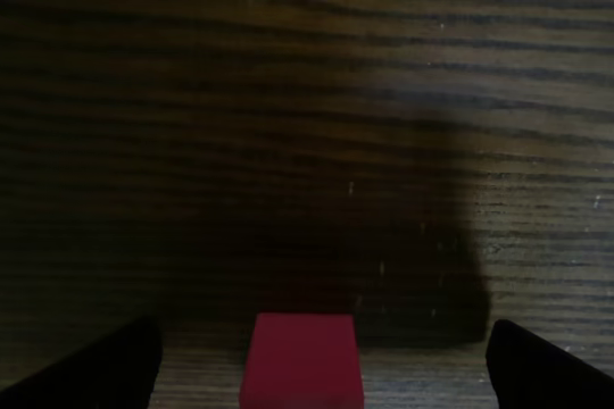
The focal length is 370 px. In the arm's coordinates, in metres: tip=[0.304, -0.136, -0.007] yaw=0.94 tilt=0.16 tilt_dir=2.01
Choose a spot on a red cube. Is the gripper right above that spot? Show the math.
Red cube: at (303, 364)
Spot straight below the gripper: (320, 341)
Offset right in the image: about -0.005 m
Offset up in the image: about 0.004 m
Image right, in the arm's axes = (cos(yaw), sin(yaw)) = (cos(0.94), sin(0.94)) = (0.590, 0.808)
Image up, in the arm's axes = (-sin(yaw), cos(yaw)) = (-0.808, 0.590)
Move = offset right * image right + offset up * image up = -0.005 * (0.590, 0.808) + 0.004 * (-0.808, 0.590) = (-0.006, -0.002) m
Target = tip + move = (0.304, -0.136) + (-0.006, -0.002) = (0.298, -0.138) m
Distance to move = sqrt((-0.006)^2 + (-0.002)^2) = 0.006 m
Lined up (within 0.02 m)? 0.006 < 0.02, so yes
